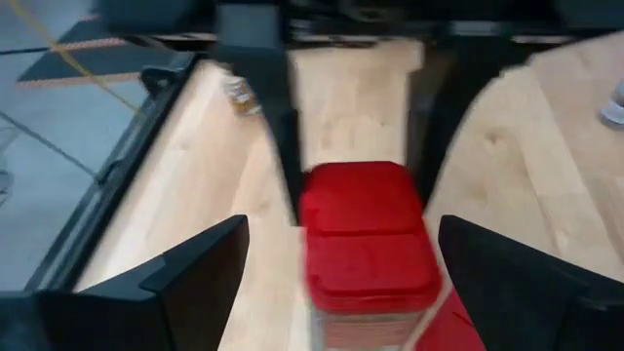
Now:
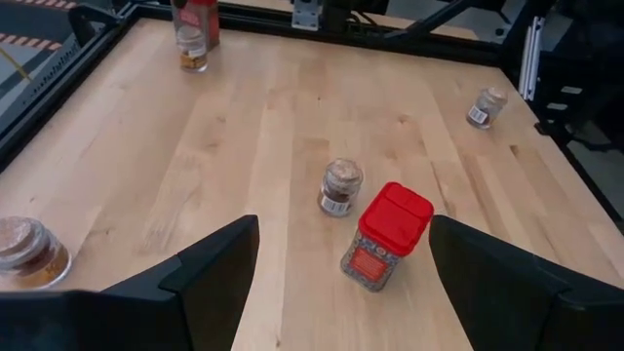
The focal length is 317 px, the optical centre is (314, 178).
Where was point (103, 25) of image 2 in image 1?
[167, 82]
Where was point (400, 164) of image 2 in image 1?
[491, 207]
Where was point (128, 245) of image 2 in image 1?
hidden
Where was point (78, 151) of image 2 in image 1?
[147, 227]
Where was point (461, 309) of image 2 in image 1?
on the gripper
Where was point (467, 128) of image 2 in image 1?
[600, 132]
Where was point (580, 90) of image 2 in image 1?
out of view
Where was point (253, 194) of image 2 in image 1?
hidden
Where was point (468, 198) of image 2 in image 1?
[603, 255]
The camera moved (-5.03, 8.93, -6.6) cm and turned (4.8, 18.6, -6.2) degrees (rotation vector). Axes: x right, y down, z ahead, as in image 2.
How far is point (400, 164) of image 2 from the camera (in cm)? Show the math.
Same point in image 1: (491, 207)
Lens distortion: small
Without the rotation = (491, 207) rotated by (-4.8, -18.6, 6.2) degrees = (370, 241)
Shift in y = 241 − 164 = 77 px
Pixels from centre = 241 − 178 = 63 px
Depth = (focal length × move down − pixels from centre × move ahead) ÷ shift = (317 × 8.93 − 63 × (-6.6)) ÷ 77 = (2830.81 − (-415.8)) ÷ 77 = 3246.61 ÷ 77 = 42.2 cm
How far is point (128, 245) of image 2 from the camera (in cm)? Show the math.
Same point in image 1: hidden, so can't triangulate
Depth by eye ≈ 29.3 cm
